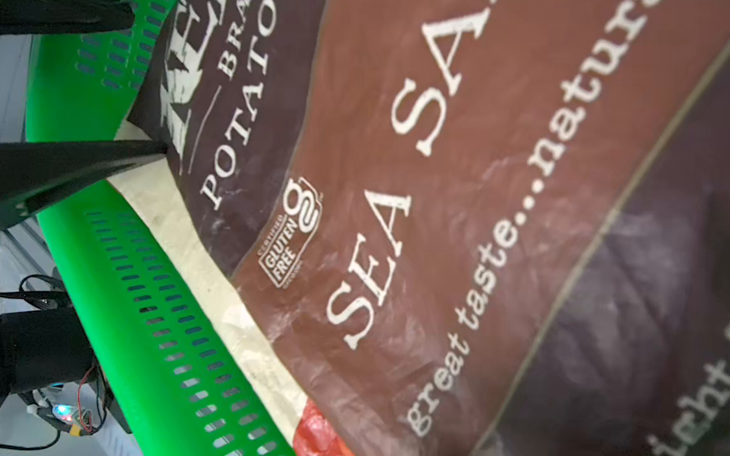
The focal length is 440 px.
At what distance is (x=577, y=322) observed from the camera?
80 mm

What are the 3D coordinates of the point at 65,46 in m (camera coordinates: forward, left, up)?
(0.244, 0.147, 0.084)

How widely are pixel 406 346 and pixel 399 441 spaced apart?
23 millimetres

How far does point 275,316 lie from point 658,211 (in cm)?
11.4

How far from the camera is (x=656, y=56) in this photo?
0.07 metres

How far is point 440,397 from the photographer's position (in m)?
0.10

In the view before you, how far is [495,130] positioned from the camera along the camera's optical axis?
9.0cm

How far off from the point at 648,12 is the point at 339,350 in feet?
0.34

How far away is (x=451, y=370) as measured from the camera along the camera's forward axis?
102 millimetres

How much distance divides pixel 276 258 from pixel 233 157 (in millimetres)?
42

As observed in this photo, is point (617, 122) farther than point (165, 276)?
No

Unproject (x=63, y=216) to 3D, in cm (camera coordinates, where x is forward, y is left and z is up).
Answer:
(23.8, 14.8, 0.4)

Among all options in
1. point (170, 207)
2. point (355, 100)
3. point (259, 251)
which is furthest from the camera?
point (170, 207)

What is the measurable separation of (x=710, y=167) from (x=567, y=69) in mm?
29

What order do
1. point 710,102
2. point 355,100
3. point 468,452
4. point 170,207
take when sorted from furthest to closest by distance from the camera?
point 170,207, point 355,100, point 468,452, point 710,102

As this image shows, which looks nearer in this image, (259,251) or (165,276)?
(259,251)

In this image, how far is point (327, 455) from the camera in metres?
0.15

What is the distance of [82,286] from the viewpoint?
0.21 metres

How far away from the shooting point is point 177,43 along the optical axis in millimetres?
205

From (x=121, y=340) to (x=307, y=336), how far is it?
4.01 inches

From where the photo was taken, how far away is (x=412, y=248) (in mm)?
110

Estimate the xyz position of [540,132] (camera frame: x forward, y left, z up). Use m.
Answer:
(0.083, -0.035, 0.017)
